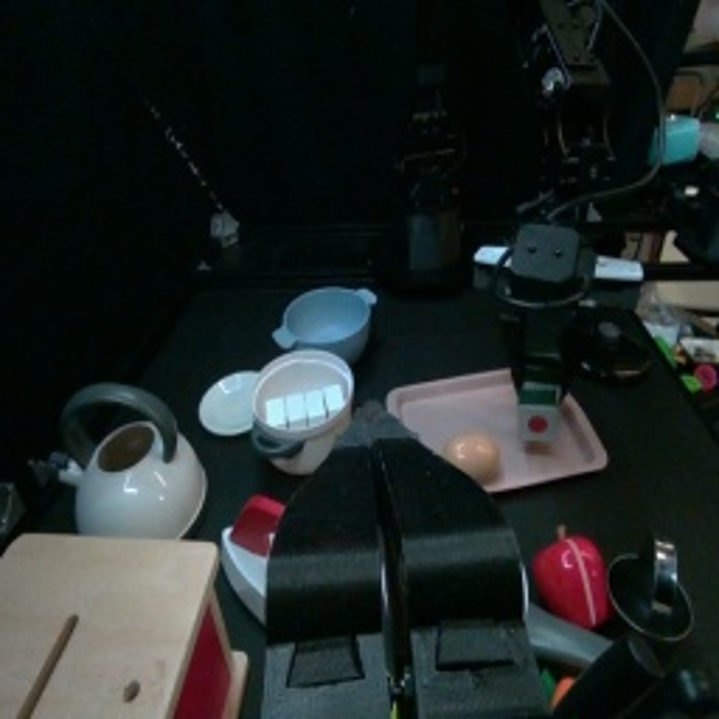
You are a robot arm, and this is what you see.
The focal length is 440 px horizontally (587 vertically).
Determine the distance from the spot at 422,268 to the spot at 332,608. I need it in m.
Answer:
0.753 m.
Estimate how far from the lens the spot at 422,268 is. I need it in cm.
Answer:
79.3 cm.
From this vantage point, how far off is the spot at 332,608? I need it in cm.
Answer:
6.5 cm.
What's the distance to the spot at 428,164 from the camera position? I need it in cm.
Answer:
74.2 cm.
